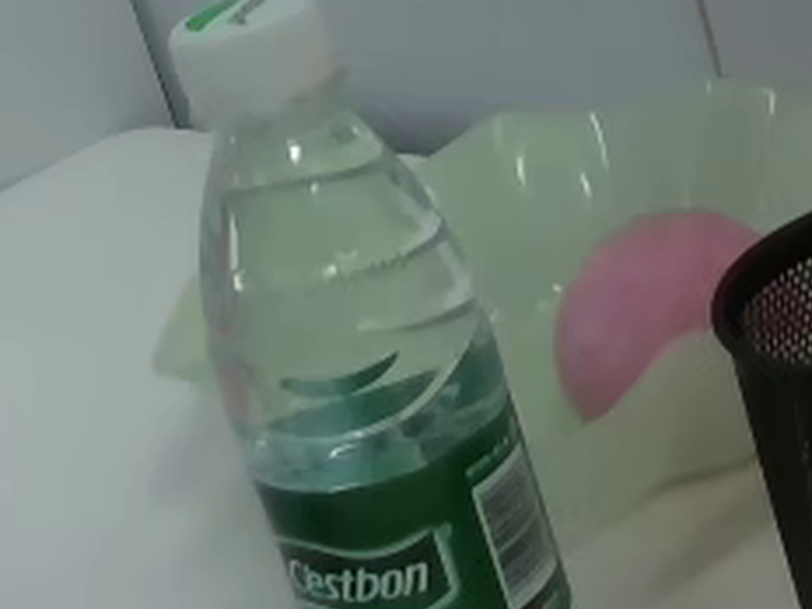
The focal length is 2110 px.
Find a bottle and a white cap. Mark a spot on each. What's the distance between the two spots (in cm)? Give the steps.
Bottle: pixel (351, 337), depth ≈ 43.1 cm
White cap: pixel (250, 54), depth ≈ 41.5 cm
Gap across the image ≈ 6.0 cm
Depth gap = 43.1 − 41.5 = 1.6 cm
Straight-line distance = √(gap across the image² + depth gap²) = √(6.0² + 1.6²) = 6.2 cm
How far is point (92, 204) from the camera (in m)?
0.94
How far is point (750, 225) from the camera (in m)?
0.63
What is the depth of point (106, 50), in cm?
103.6
